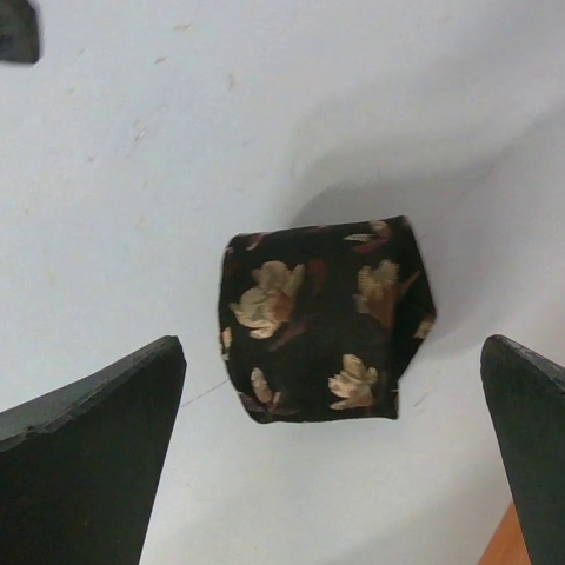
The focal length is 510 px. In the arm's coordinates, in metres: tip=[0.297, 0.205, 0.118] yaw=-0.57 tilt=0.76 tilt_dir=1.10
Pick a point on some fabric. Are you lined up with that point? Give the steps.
Fabric: pixel (325, 291)
Going straight down, the gripper lands at: (342, 316)
Gap right in the picture ≈ -0.006 m
Gap up in the picture ≈ 0.009 m
Picture right, in the arm's axes = (cos(yaw), sin(yaw)) = (cos(-0.57), sin(-0.57)) = (0.842, -0.540)
Picture up, in the arm's axes = (-sin(yaw), cos(yaw)) = (0.540, 0.842)
Move = gap right * picture right + gap up * picture up = -0.006 * (0.842, -0.540) + 0.009 * (0.540, 0.842) = (0.000, 0.011) m
Goal = tip + move = (0.297, 0.205) + (0.000, 0.011) = (0.297, 0.216) m
Length of the move = sqrt(0.000^2 + 0.011^2) = 0.011 m
Lined up (within 0.02 m)? 0.011 < 0.02, so yes
